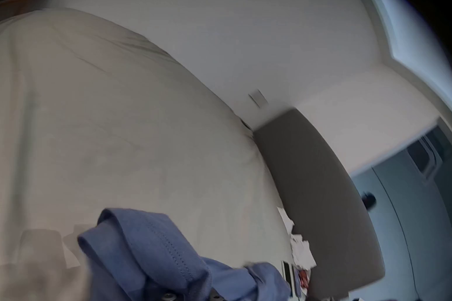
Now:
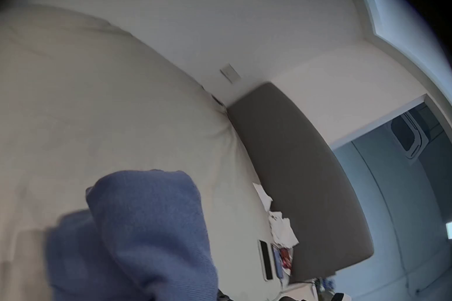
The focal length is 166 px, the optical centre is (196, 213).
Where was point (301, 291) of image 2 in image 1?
out of view
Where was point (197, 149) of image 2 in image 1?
[235, 176]
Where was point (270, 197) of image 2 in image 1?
[292, 221]
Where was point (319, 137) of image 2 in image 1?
[339, 165]
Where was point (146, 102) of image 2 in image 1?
[194, 130]
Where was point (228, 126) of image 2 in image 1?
[256, 151]
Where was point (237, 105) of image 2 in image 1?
[263, 129]
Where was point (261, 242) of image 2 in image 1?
[284, 263]
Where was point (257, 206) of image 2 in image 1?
[281, 229]
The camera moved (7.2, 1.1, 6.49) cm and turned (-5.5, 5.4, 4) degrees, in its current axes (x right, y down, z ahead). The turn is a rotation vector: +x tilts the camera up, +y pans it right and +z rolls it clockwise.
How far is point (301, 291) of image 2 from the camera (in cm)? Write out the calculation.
Same point in image 1: out of view, so can't triangulate
Depth: about 73.4 cm
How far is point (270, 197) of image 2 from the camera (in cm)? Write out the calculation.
Same point in image 1: (292, 221)
Lens distortion: too large to triangulate
Depth: about 91.5 cm
